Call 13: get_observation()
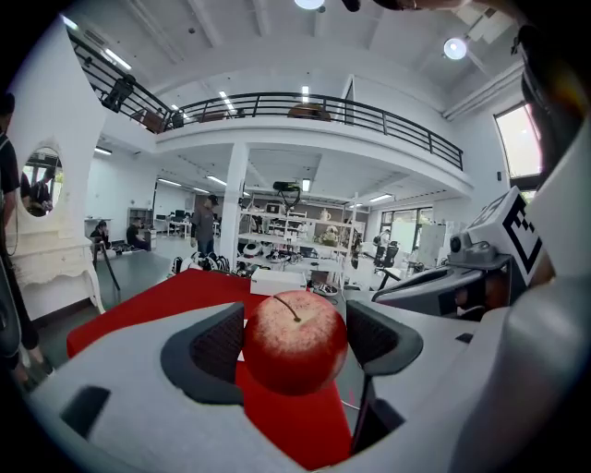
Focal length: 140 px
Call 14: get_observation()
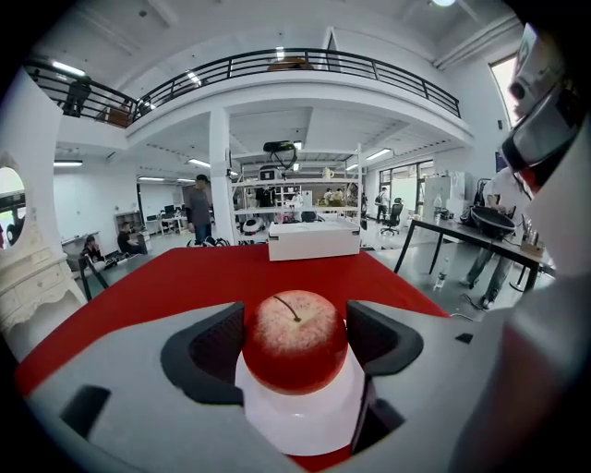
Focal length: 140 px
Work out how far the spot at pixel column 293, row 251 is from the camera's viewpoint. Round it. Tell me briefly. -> 0.4 m.
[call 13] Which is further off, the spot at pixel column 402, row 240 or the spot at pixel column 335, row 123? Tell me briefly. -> The spot at pixel column 402, row 240.
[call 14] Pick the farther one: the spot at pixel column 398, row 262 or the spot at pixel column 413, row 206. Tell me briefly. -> I think the spot at pixel column 413, row 206.
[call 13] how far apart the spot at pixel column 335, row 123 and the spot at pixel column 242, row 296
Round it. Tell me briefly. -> roughly 2.7 m
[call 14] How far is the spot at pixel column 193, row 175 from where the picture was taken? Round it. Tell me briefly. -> Depth: 4.8 m.
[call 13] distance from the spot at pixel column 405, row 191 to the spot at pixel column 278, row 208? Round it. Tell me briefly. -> About 4.4 m apart.
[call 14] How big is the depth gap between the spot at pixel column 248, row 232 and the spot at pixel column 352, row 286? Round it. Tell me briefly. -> The gap is 2.0 m.
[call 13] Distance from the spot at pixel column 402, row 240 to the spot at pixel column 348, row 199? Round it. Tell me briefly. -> It's about 4.8 m.
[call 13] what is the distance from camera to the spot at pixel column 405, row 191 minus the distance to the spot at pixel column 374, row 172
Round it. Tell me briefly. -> 0.9 m.
